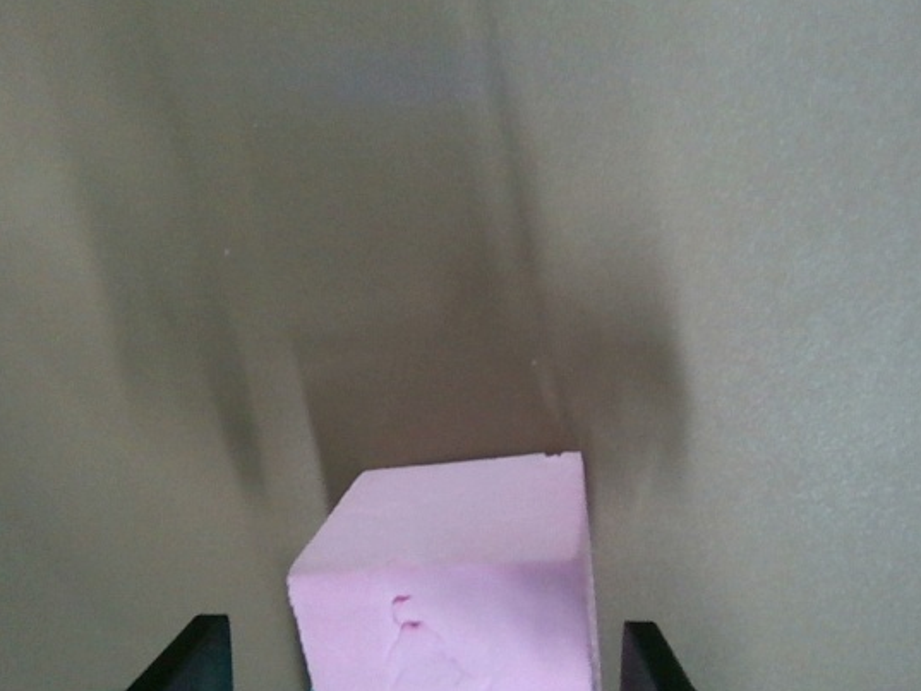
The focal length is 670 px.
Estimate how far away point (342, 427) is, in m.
0.20
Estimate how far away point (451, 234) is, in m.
0.17
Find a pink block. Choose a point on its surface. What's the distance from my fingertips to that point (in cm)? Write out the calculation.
Where the fingertips would meet: pixel (428, 654), depth ≈ 16.4 cm
Pink block: pixel (443, 588), depth ≈ 12.9 cm
Forward = object depth - fingertip depth = 12.9 - 16.4 = -3.5 cm
Right of the fingertips ≈ 0.5 cm
Down from the fingertips ≈ -2.6 cm
Straight-line distance = √(forward² + right² + down²) = √((-3.5)² + 0.5² + (-2.6)²) = 4.4 cm
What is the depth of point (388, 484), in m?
0.18
